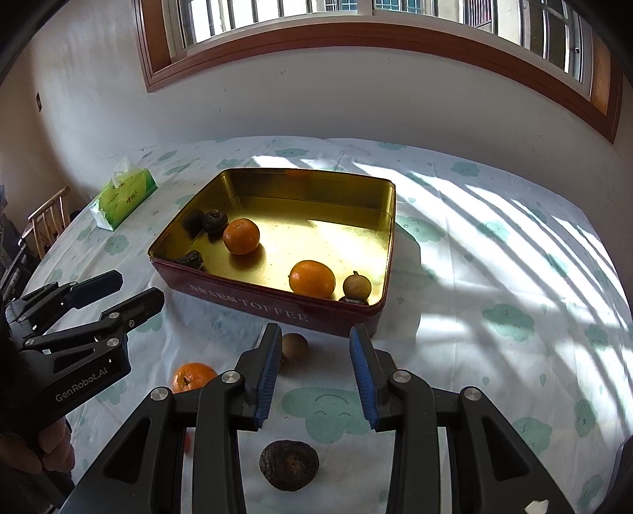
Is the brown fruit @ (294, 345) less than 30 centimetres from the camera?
yes

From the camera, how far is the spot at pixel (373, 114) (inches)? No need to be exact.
Somewhere near 20 inches.

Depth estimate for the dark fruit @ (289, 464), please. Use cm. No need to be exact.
About 12 centimetres.

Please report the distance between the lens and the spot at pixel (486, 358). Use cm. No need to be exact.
I'd say 17 centimetres.

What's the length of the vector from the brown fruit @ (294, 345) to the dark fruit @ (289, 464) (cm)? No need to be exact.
Approximately 9 centimetres.

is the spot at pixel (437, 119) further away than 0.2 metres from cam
yes

